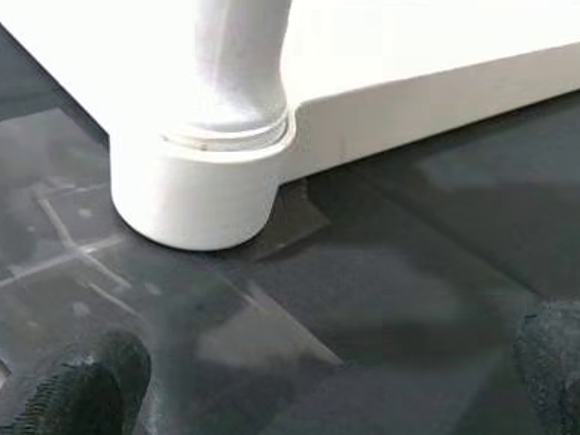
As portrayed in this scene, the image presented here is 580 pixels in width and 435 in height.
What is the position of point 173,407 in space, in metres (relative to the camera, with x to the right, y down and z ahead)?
(-0.029, 0.047, 0.146)

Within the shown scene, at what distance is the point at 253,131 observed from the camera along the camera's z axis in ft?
0.538

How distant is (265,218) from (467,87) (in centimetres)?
13.5

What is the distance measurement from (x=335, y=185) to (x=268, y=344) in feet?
0.288

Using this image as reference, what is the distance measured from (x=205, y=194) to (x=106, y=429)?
0.314ft

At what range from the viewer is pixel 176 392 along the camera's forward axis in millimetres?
149

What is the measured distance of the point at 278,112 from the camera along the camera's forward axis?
0.553 feet

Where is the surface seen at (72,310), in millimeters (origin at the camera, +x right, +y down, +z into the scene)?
(-59, 25, 163)

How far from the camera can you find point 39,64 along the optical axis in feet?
0.831

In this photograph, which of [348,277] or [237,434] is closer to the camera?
[237,434]

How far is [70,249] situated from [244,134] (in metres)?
0.064

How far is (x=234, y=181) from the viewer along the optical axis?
16.8 cm

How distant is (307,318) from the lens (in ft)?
0.585

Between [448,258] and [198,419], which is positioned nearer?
[198,419]

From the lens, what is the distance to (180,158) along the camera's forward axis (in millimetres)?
164

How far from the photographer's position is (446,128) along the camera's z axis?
0.285 metres

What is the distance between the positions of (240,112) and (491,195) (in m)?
0.140

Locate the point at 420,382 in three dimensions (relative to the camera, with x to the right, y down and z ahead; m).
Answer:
(0.037, 0.047, 0.168)

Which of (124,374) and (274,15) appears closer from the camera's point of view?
(124,374)

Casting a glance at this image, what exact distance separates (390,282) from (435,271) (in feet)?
0.065

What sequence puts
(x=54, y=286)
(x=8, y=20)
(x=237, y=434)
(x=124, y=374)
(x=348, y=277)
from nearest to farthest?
(x=124, y=374) → (x=237, y=434) → (x=54, y=286) → (x=348, y=277) → (x=8, y=20)

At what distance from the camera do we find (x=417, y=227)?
22.8 cm

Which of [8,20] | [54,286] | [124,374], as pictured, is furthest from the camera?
[8,20]
